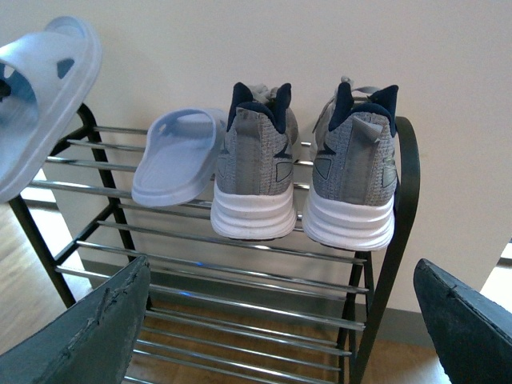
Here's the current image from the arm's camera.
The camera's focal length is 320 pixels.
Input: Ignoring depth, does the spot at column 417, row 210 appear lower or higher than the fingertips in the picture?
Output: higher
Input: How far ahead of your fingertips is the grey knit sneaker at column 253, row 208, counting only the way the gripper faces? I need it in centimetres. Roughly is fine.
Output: 15
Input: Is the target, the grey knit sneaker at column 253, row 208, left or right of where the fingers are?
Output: left
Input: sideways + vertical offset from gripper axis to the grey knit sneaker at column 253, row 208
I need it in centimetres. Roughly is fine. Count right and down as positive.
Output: -1, 8
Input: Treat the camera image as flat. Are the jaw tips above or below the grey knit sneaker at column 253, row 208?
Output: below
